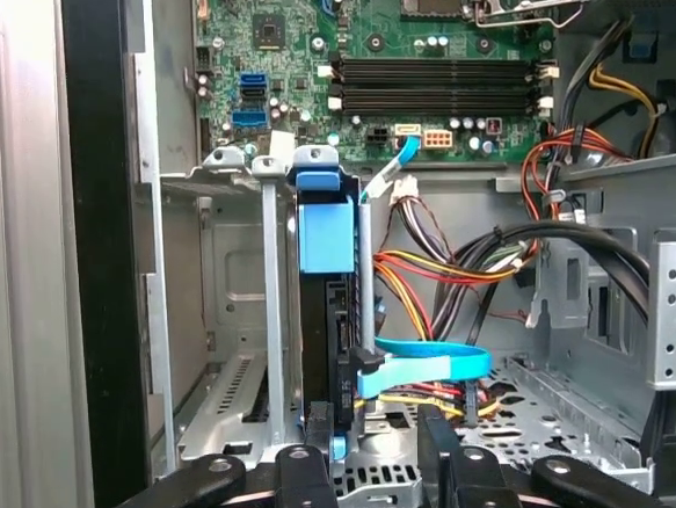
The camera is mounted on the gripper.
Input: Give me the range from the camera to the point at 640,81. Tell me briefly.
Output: Roughly 335 millimeters from the viewpoint.
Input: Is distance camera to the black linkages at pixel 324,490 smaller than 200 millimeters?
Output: Yes
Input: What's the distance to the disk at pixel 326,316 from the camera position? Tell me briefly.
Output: Depth: 187 millimeters.
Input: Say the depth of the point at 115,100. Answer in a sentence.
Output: Its depth is about 157 millimeters.
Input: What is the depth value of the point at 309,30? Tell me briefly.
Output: Approximately 314 millimeters.
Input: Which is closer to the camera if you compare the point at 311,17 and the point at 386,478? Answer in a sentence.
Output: The point at 386,478 is in front.
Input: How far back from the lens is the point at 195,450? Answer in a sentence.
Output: It's 189 millimeters away.
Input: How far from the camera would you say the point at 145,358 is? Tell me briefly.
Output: 168 millimeters, roughly.
